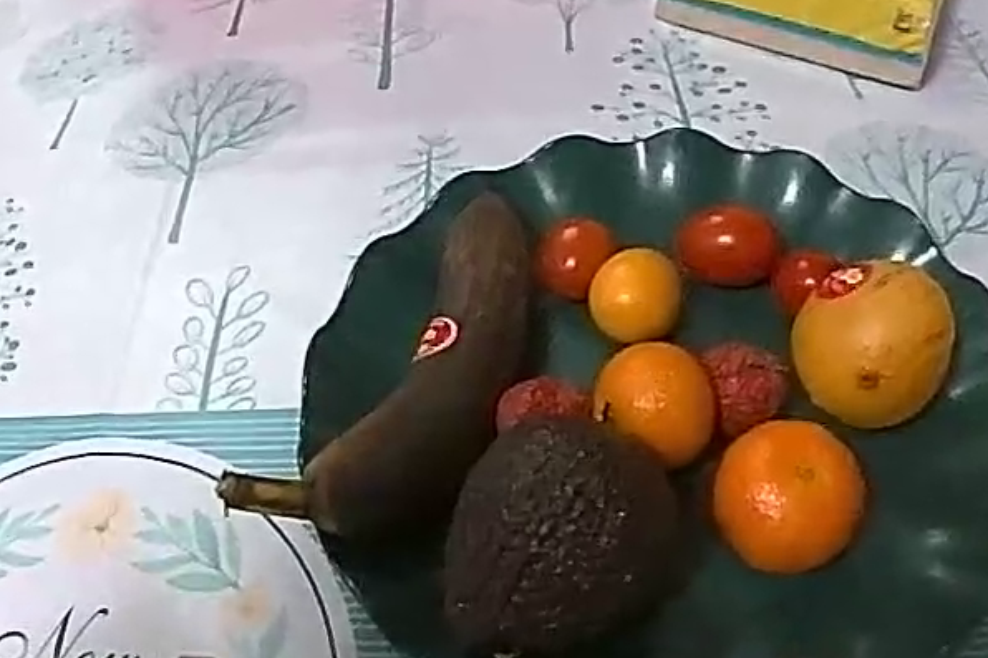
Prompt: Which way would a fan aimed from the cherry tomatoes at the bumpy avocado push the air, left or right as seen by the camera?
A: left B: right
Response: A

Prompt: In the camera image, is it false that the bumpy avocado isn't on the mandarin seen at (789, 498)'s right?
A: yes B: no
Response: B

Prompt: Viewing this image upside down (turned, not mirrored), which side of the blackened banana is the mandarin seen at (789, 498) on, left or right?
A: left B: right
Response: A

Prompt: Swinging the camera to the left, is the dark green scalloped plate seen at (972, 531) lost from view later or earlier than the middle of the current shot?
A: earlier B: later
Response: A

